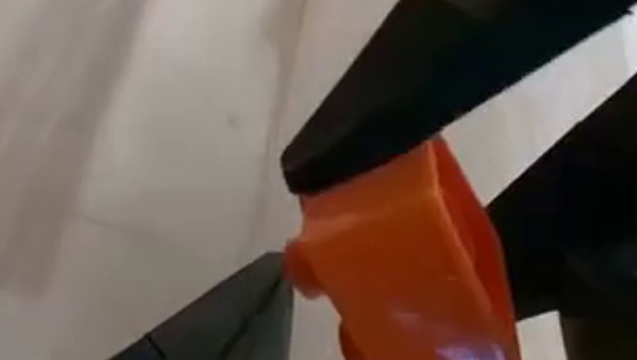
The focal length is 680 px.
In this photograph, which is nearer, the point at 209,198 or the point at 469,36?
the point at 469,36

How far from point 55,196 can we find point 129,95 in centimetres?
3.4

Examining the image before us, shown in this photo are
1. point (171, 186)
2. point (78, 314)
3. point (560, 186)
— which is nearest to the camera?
point (560, 186)

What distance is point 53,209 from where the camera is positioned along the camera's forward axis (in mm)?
158

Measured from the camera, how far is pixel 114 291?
0.158 meters

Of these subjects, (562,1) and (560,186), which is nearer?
(562,1)

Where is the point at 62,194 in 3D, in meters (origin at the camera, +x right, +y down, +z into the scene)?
(-0.059, 0.003, 0.160)

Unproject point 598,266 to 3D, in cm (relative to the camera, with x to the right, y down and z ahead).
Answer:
(4.0, 1.2, 9.7)

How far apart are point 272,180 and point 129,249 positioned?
4.7cm

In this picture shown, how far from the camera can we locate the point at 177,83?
0.189 metres

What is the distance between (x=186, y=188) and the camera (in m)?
0.178

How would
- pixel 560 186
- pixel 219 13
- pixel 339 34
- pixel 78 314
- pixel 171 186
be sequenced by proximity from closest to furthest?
pixel 560 186, pixel 78 314, pixel 171 186, pixel 219 13, pixel 339 34

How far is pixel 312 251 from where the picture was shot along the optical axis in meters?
0.090

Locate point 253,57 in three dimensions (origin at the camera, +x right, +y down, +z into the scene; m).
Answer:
(-0.019, -0.037, 0.207)

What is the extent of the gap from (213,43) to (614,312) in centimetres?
14.7

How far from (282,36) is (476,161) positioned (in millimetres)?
85

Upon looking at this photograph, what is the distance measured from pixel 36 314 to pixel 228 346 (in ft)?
0.294

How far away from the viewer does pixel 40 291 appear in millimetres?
150

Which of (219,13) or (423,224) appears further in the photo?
(219,13)

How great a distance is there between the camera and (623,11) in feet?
0.283

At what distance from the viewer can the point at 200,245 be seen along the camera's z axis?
0.175m

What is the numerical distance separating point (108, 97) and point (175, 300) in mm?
54

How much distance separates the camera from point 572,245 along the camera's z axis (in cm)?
11.4
